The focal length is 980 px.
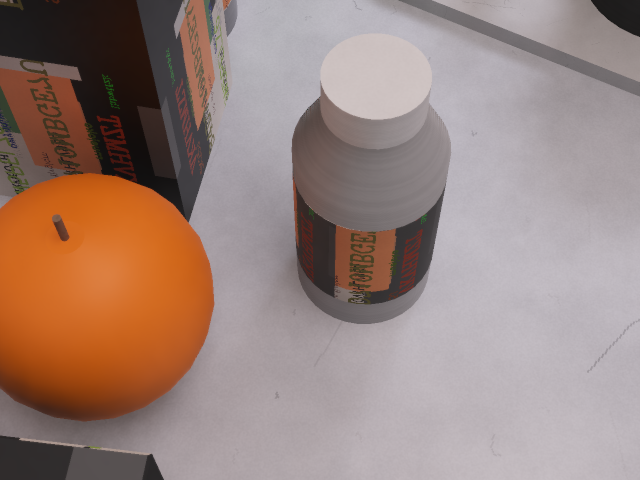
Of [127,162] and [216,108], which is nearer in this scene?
[127,162]

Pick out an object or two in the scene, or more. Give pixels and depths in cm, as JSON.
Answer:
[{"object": "bottle", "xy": [369, 180], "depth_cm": 27.2}]

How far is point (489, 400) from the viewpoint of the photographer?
1.061ft

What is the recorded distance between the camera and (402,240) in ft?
0.964

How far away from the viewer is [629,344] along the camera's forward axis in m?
0.334

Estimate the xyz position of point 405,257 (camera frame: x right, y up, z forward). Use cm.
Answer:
(2.7, -0.5, 30.4)

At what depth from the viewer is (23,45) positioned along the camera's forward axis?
0.939 feet

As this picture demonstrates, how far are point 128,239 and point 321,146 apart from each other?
6.1cm

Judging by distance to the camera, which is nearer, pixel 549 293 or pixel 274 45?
pixel 549 293

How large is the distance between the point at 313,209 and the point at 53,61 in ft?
0.291

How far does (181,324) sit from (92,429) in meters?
0.061

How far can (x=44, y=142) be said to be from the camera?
329mm

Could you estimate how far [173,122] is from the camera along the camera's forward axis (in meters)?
0.316

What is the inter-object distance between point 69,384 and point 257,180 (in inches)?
4.85

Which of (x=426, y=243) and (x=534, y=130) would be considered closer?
(x=426, y=243)

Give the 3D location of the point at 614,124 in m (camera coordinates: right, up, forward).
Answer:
(0.115, 0.045, 0.382)

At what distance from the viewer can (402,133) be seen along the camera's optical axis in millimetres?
263

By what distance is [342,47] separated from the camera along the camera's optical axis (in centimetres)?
26.7
